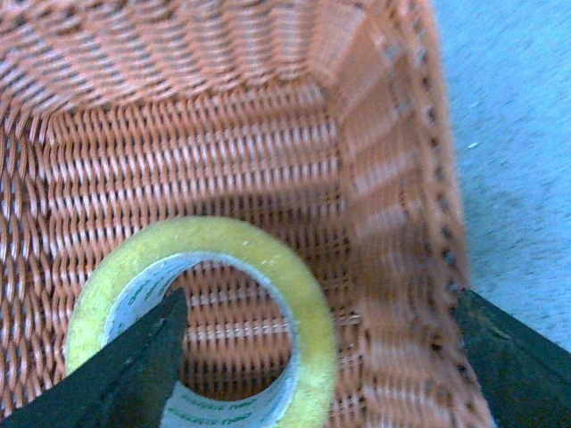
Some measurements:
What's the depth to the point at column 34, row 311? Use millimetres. roughly 187 millimeters
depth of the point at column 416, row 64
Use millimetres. roughly 133 millimeters
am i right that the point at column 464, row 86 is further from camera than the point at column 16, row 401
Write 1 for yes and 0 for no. 1
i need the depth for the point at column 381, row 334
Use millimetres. roughly 167 millimeters
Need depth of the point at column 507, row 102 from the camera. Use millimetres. roughly 202 millimeters
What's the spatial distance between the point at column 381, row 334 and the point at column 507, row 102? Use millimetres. roughly 151 millimeters
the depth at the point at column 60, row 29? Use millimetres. roughly 160 millimeters
